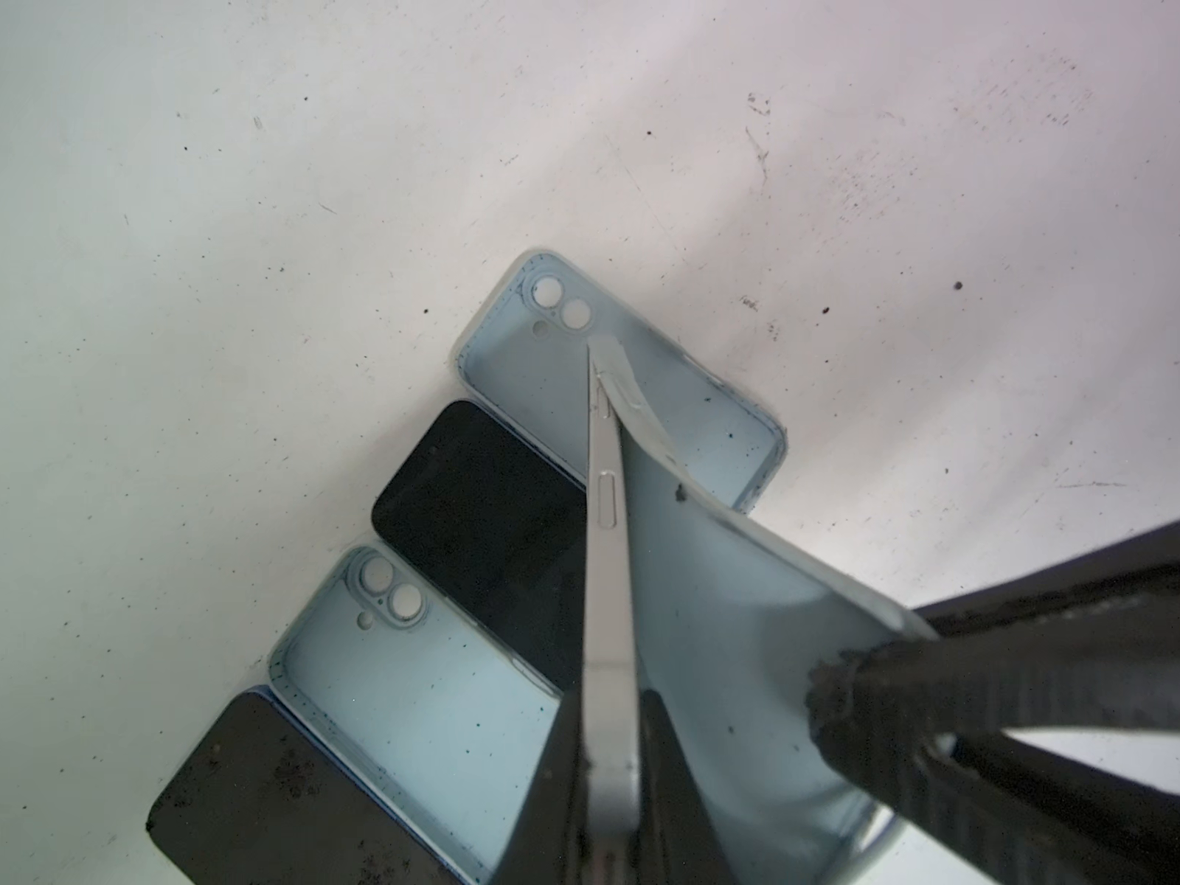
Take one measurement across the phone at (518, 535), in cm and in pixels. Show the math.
Real span ≈ 7.1 cm
Edge pixels: (460, 606), (567, 477)
Span in pixels = √((567 - 460)² + (606 - 477)²) = 168 px
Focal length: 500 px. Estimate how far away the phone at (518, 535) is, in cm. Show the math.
Distance = focal length · real span / span in pixels = 500 · 7.1 / 168 = 21.1 cm
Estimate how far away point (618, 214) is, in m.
0.252
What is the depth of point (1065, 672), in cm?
6.3
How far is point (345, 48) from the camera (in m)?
0.270
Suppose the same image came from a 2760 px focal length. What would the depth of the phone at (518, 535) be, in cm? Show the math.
Distance = focal length · real span / span in pixels = 2760 · 7.1 / 168 = 116.6 cm
